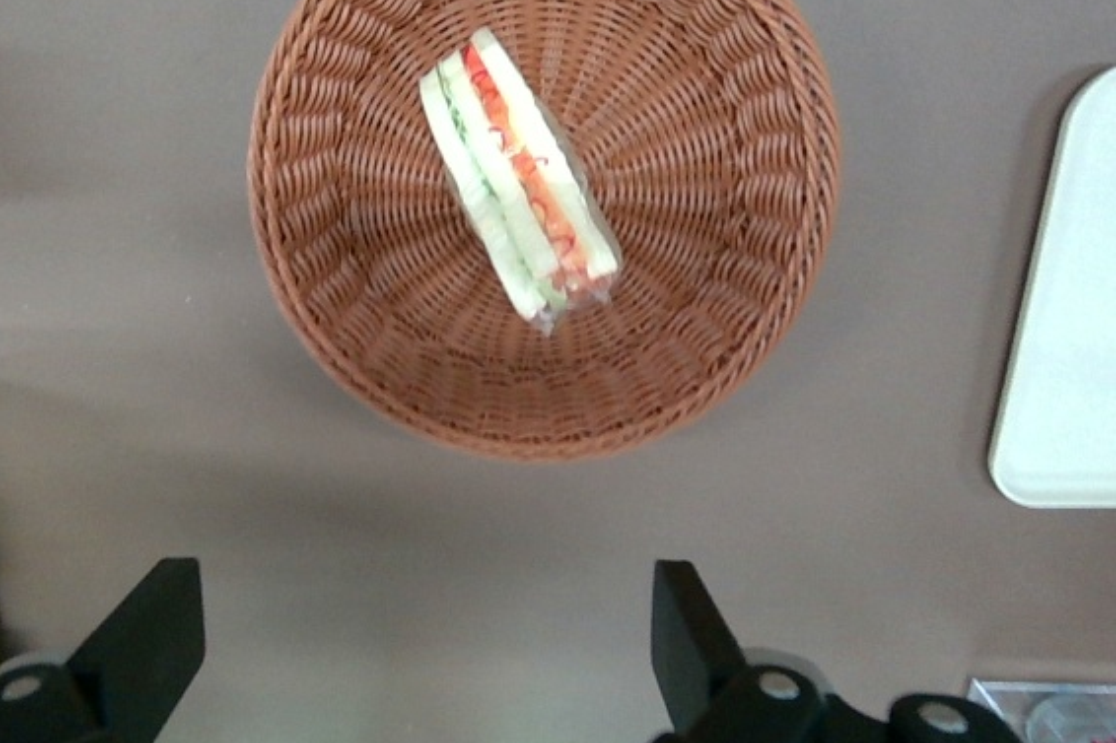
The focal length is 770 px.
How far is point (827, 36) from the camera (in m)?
0.402
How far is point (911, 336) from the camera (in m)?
0.454
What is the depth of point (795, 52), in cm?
35.1
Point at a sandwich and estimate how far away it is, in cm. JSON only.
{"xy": [519, 178], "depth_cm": 33.9}
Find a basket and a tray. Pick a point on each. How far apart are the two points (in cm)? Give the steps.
Basket: pixel (722, 337), depth ≈ 41.7 cm
Tray: pixel (1061, 318), depth ≈ 44.5 cm
Gap in the image plane ≈ 20.8 cm
Depth gap = 44.5 - 41.7 = 2.8 cm
Distance = sqrt(gap in the image plane^2 + depth gap^2) = sqrt(20.8^2 + 2.8^2) = 21.0 cm
